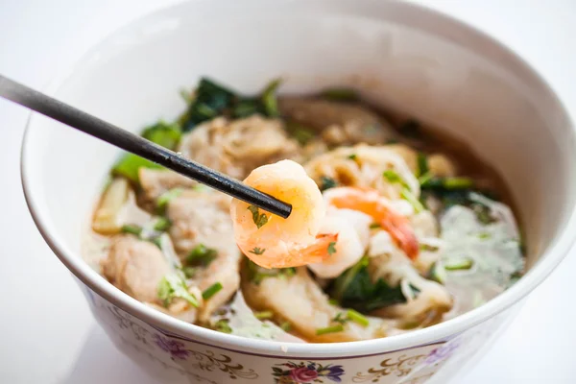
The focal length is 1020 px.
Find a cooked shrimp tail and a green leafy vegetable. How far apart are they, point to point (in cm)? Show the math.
Cooked shrimp tail: pixel (378, 214), depth ≈ 30.1 cm
Green leafy vegetable: pixel (364, 290), depth ≈ 29.6 cm
Difference in the image plane ≈ 2.2 cm
Depth difference = 30.1 − 29.6 = 0.5 cm
Straight-line distance = √(difference in the image plane² + depth difference²) = √(2.2² + 0.5²) = 2.3 cm
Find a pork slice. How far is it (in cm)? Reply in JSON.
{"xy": [307, 307], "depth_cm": 28.9}
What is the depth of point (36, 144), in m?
0.28
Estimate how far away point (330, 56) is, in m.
0.37
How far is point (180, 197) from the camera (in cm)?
32.2
